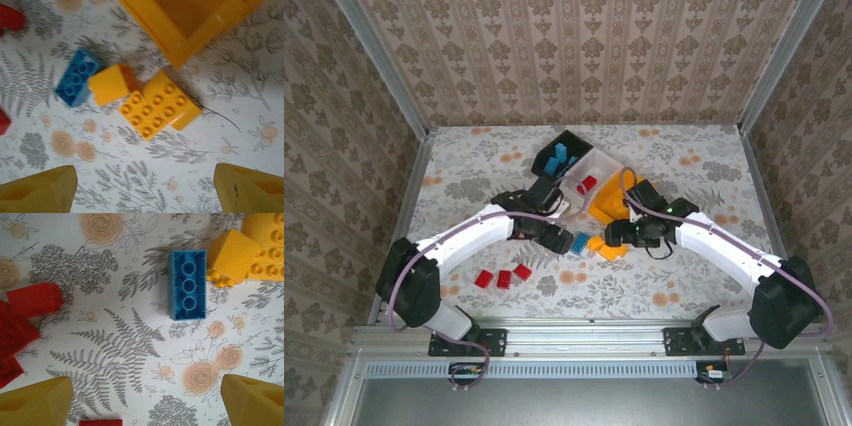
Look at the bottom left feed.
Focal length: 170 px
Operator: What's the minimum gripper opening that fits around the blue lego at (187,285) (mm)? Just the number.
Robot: 33
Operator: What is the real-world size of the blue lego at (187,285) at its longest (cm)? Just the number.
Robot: 6.4
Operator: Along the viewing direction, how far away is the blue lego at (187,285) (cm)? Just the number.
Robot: 16.6
